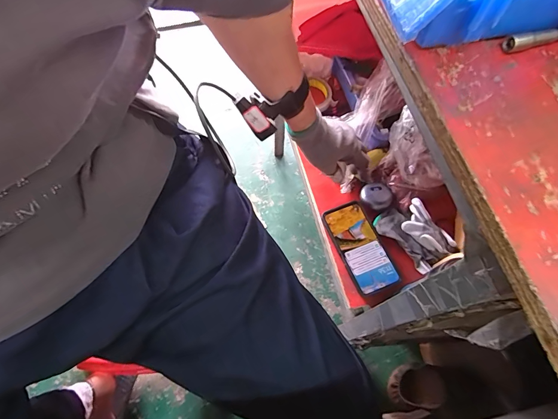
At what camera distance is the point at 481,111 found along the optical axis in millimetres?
206

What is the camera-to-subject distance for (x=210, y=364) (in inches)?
13.39

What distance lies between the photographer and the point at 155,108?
1.046 ft

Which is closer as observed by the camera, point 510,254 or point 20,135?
point 20,135

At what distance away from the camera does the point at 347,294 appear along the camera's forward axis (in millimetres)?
584

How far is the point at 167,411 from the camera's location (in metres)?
0.77

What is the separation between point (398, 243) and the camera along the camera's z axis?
0.60 metres

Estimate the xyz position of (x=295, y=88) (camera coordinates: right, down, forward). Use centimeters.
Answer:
(2.0, -15.0, 42.3)

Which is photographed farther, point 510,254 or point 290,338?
point 290,338

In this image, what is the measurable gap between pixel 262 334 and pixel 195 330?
64 millimetres

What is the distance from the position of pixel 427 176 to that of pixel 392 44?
0.42m

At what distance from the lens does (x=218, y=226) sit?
0.34m

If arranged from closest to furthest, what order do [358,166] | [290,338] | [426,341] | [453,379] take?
[290,338] < [358,166] < [453,379] < [426,341]

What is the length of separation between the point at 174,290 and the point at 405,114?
42.9cm

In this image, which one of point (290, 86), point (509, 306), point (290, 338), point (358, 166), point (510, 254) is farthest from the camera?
point (358, 166)

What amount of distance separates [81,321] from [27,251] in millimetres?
86

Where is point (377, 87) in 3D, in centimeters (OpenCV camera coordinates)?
(16.8, -20.9, 58.6)

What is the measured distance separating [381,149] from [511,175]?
19.15 inches

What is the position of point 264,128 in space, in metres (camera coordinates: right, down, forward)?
(-0.020, -0.112, 0.469)

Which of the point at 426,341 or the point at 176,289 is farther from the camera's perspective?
the point at 426,341

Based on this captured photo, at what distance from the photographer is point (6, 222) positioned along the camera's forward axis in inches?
8.10

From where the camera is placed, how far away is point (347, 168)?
0.62m

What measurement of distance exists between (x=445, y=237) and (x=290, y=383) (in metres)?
0.38
